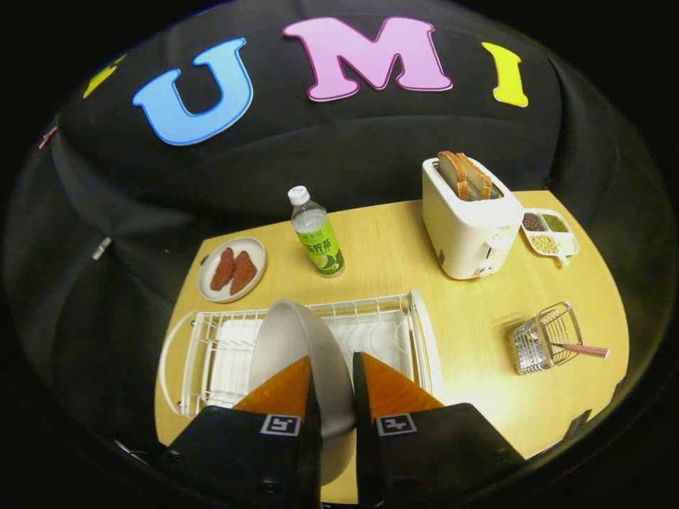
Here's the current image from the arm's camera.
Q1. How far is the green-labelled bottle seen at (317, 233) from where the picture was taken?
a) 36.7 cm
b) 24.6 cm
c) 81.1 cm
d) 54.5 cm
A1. a

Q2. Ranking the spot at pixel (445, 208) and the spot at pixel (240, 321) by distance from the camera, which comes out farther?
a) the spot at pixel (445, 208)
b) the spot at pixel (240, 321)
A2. b

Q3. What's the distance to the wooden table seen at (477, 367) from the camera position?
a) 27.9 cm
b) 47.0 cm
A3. a

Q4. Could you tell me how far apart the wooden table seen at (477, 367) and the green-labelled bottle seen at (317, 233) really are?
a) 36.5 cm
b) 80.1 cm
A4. a

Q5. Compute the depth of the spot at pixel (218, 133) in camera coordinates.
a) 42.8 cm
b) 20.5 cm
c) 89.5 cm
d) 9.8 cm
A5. a

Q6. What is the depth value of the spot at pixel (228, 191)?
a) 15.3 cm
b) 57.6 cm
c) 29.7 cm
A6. b

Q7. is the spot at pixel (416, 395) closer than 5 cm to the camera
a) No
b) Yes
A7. a

